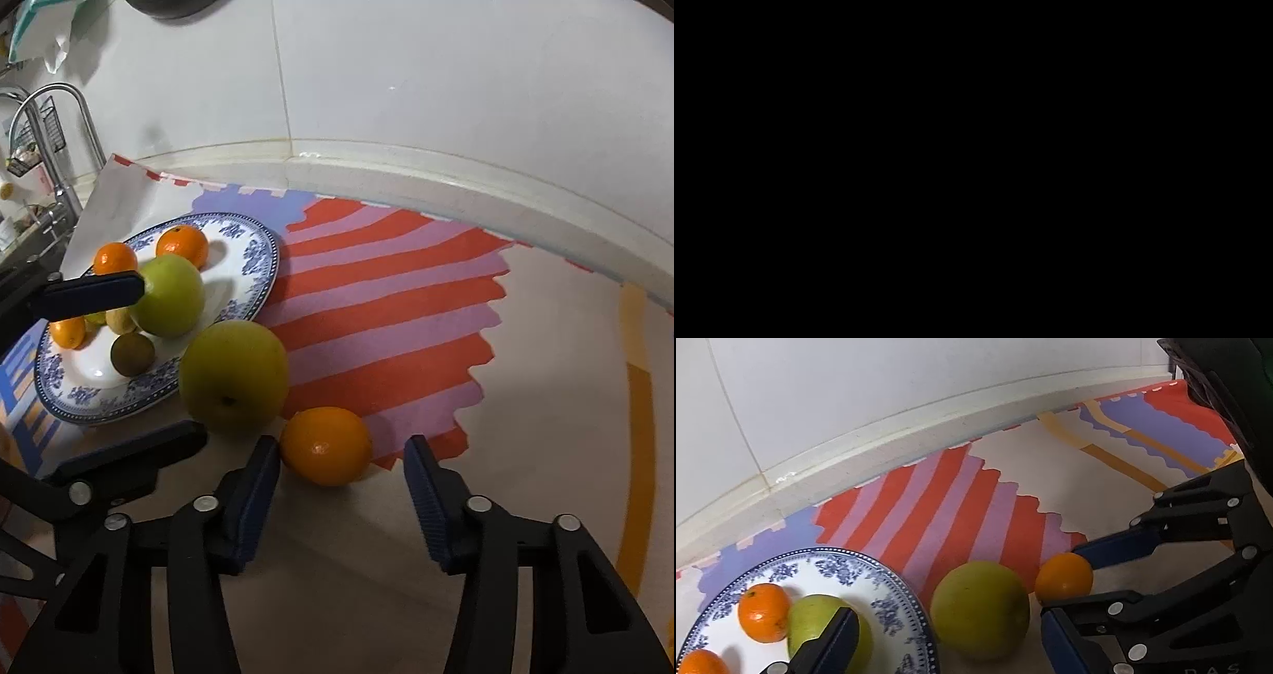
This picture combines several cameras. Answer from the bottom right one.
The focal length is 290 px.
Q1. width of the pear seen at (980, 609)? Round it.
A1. Close to 5 cm.

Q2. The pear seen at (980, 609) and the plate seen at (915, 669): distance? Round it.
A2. roughly 5 cm

